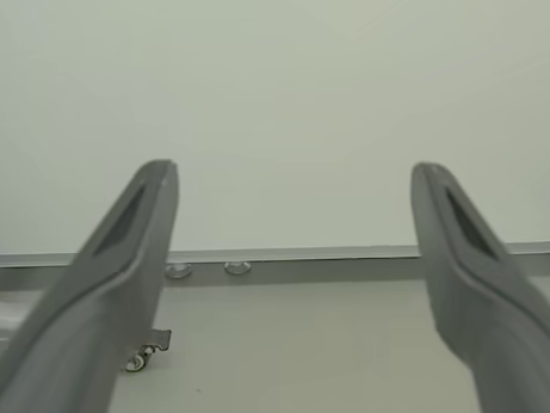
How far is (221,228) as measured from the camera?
783mm

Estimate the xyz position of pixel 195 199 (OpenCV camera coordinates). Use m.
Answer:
(-0.101, -0.009, 0.751)

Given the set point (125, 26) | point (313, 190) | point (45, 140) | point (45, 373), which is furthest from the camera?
point (313, 190)

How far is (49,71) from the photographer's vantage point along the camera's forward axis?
0.647m

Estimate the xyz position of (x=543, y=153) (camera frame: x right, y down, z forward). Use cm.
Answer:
(34.8, -6.9, 75.3)

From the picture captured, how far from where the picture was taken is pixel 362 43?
655 mm

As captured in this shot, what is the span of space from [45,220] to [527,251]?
66.1 cm

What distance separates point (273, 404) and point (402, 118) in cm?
37.0

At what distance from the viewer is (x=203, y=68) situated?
25.92 inches

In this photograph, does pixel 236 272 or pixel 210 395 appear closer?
pixel 210 395

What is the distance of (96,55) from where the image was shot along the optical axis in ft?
2.105

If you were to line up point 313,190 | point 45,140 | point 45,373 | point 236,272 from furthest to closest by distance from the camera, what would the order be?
point 236,272
point 313,190
point 45,140
point 45,373

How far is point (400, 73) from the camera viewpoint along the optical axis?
0.679 meters

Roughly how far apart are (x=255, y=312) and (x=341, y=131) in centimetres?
27.9

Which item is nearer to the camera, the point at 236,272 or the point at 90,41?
the point at 90,41

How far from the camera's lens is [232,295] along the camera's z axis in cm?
84.8

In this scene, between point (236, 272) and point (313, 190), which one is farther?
point (236, 272)

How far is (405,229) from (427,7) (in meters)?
0.302

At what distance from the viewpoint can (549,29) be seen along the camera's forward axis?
661 mm

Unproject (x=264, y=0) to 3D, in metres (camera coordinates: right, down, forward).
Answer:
(-0.011, -0.224, 0.621)

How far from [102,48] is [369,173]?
1.178 feet

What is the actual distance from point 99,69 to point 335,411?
47.3cm

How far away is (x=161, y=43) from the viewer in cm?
63.9
